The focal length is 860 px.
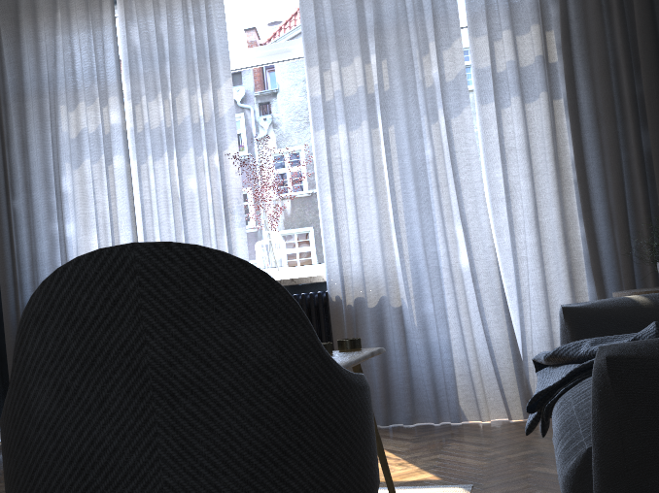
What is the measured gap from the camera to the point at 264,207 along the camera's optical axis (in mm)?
4942

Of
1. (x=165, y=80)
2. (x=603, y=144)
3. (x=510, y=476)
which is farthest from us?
(x=165, y=80)

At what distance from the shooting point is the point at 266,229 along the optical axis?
518 centimetres

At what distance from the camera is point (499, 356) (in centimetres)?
438

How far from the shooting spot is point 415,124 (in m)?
4.55

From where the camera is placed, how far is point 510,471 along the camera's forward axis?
3.23 meters

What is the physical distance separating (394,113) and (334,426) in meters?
3.44

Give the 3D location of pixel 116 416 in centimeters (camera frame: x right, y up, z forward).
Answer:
(-30, -24, 120)

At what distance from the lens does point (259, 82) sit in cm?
523

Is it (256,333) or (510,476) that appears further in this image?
(510,476)

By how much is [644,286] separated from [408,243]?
1.17 m

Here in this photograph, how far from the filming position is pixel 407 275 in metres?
4.53

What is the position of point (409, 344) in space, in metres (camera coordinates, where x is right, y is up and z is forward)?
(0.42, -0.51, 4.56)

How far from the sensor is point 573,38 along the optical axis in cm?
441

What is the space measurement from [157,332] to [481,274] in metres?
3.39

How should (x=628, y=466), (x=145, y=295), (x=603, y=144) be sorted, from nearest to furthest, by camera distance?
(x=145, y=295) → (x=628, y=466) → (x=603, y=144)

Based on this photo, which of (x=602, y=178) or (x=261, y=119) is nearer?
(x=602, y=178)

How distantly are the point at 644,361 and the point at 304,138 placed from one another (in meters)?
4.04

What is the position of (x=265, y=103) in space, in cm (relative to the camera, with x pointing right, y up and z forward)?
(-39, 87, 522)

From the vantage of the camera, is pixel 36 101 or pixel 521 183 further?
pixel 36 101

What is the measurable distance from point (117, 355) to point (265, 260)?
12.3 ft

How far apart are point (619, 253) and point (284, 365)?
3.41 metres

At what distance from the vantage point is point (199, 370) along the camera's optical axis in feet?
3.94
